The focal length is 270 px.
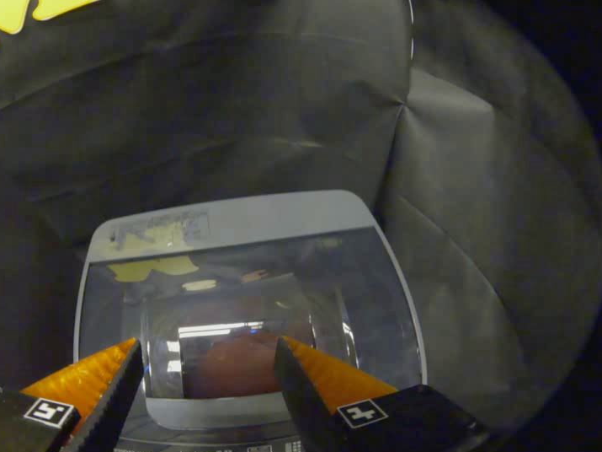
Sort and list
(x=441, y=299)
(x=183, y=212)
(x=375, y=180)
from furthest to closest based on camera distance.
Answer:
(x=375, y=180) > (x=441, y=299) > (x=183, y=212)

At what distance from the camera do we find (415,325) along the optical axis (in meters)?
0.265

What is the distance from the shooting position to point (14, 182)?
1.262ft

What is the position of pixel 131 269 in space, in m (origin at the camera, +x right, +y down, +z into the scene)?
(-0.177, 0.053, 0.245)

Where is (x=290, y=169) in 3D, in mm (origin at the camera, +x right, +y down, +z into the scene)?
(-22, -182, 752)

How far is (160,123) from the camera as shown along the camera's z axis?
509 millimetres

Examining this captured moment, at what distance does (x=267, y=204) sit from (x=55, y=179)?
58.8cm

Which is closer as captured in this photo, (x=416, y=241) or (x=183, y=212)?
(x=183, y=212)

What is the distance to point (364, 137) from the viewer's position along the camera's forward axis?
2.117 feet

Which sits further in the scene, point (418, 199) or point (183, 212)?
point (418, 199)

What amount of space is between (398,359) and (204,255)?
0.251 metres

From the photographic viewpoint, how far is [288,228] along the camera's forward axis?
30.1 centimetres

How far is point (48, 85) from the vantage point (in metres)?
0.276

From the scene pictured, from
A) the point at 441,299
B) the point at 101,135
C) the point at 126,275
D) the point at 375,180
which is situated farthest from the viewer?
the point at 375,180

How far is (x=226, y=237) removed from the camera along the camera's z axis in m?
0.279

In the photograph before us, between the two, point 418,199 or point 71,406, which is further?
point 418,199

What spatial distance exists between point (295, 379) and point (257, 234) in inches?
7.75

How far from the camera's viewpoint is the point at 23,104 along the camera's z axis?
267 millimetres

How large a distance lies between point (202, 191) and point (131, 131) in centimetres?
30.2

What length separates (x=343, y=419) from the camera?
68 millimetres

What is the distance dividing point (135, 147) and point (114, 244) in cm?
40.6

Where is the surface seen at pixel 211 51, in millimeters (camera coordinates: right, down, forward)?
(-140, -412, 419)

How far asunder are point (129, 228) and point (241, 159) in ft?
1.593
